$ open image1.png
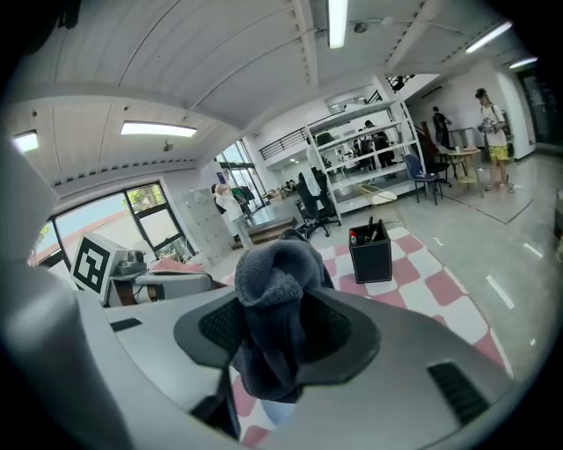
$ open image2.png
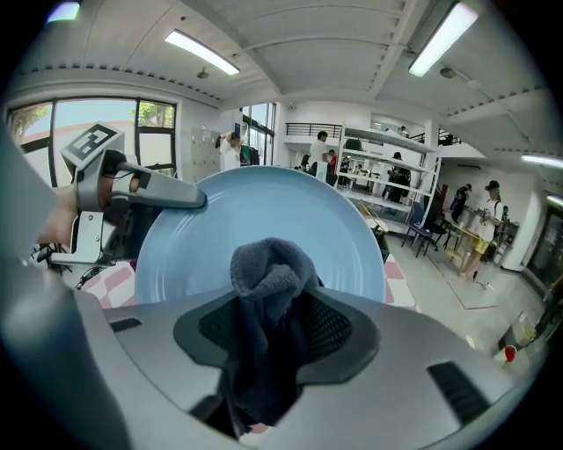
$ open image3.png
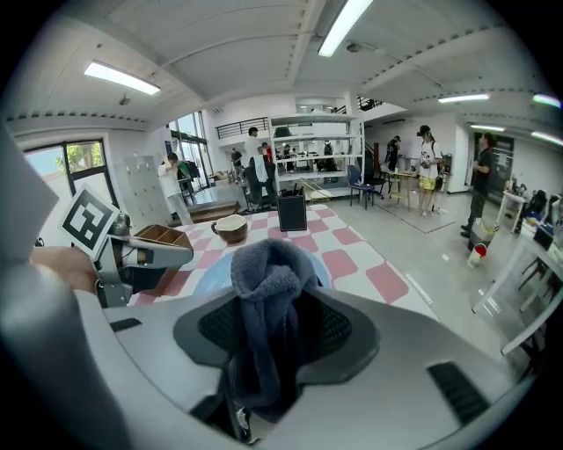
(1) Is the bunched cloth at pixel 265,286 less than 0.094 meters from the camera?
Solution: Yep
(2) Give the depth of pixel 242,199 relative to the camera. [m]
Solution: 3.6 meters
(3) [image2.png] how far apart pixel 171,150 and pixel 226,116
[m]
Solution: 2.0 meters
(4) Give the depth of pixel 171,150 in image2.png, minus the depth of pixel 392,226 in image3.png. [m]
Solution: 0.7 meters
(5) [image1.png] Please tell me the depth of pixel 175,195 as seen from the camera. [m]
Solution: 2.9 meters
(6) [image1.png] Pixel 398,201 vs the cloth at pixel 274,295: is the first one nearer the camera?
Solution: Nope
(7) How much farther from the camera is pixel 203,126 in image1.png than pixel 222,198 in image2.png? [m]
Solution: 2.1 meters
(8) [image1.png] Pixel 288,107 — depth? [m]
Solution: 2.4 meters
